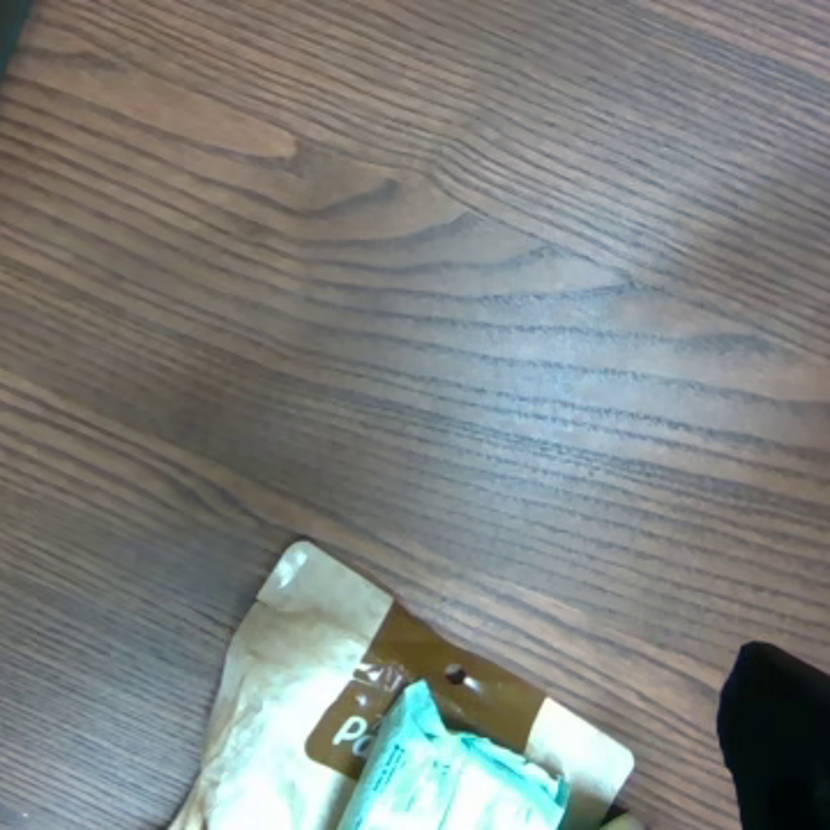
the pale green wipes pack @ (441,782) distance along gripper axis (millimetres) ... 101
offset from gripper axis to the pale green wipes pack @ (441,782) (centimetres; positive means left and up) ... (-3.6, -14.9)
